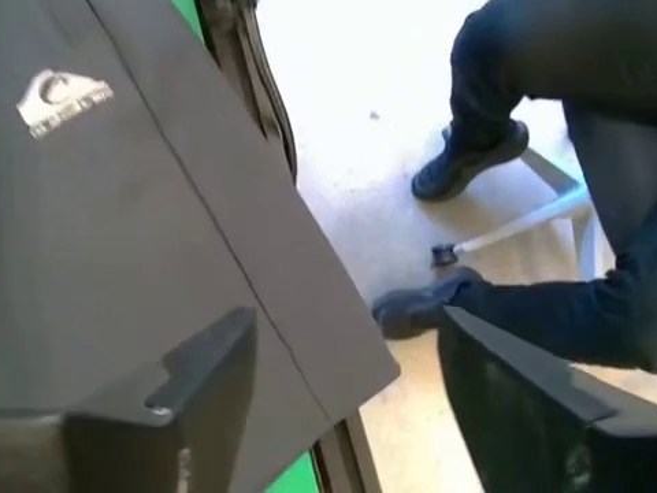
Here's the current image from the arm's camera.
3D distance between the spot at [461, 226] and the spot at [341, 355] ... 102 cm.
3D distance between the spot at [74, 45] and the spot at [459, 466] ... 109 cm.
3D distance between the spot at [385, 39] and the spot at [311, 406] ... 126 cm.
